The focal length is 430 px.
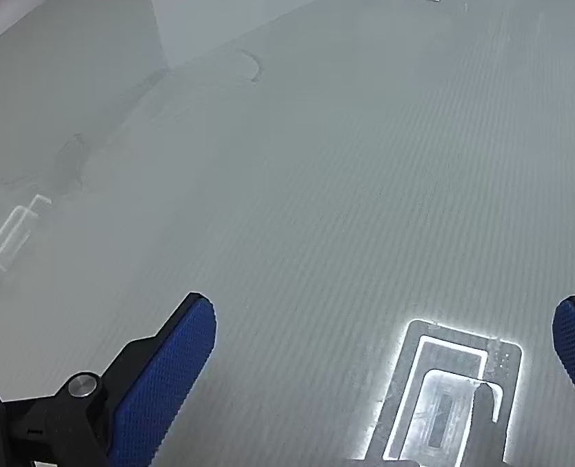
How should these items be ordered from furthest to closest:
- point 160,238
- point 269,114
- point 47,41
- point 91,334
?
point 47,41 > point 269,114 > point 160,238 > point 91,334

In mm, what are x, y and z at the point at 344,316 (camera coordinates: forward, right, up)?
(161, 21, -32)

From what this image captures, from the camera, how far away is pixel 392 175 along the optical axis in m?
0.20

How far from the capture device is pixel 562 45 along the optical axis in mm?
249

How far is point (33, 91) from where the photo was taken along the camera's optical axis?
289 millimetres

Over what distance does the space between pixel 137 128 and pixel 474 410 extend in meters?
0.23

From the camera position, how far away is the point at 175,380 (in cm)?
9.6

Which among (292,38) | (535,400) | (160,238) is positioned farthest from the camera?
(292,38)

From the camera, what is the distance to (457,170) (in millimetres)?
193

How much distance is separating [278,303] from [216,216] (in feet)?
0.17

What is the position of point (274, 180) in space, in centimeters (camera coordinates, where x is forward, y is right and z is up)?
(20.4, -0.7, 2.5)

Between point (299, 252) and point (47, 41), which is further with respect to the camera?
point (47, 41)

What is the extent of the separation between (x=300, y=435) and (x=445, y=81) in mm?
210

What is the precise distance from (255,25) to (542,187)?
0.23 metres

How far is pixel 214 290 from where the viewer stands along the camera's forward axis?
0.17 m

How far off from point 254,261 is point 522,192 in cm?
13.0

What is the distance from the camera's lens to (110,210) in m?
0.21

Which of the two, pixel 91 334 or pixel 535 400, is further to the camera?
pixel 91 334

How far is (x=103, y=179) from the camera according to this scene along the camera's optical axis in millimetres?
220

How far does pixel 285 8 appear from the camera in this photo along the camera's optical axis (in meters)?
0.30

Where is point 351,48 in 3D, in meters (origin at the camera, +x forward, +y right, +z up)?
(0.262, 0.039, 0.123)

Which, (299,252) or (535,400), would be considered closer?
(535,400)

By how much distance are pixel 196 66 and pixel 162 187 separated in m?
0.11
